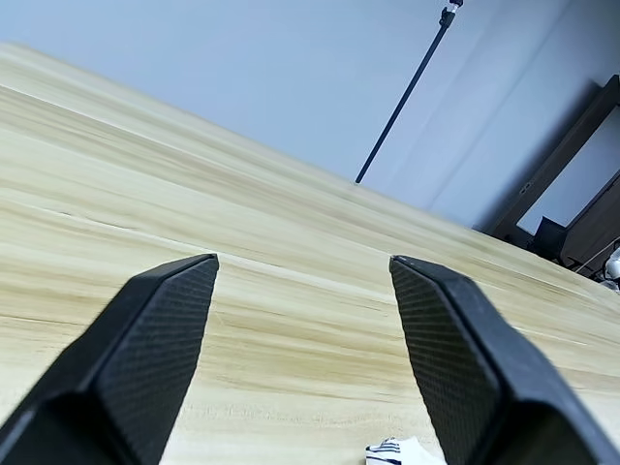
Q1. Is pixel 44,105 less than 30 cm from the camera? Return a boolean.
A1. false

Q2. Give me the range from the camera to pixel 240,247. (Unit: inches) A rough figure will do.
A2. 13 in

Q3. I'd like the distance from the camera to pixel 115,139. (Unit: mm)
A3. 418 mm

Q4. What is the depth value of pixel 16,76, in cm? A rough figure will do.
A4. 45 cm

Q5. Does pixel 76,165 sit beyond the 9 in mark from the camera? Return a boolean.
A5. true

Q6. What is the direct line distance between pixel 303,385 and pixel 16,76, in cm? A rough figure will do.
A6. 64 cm

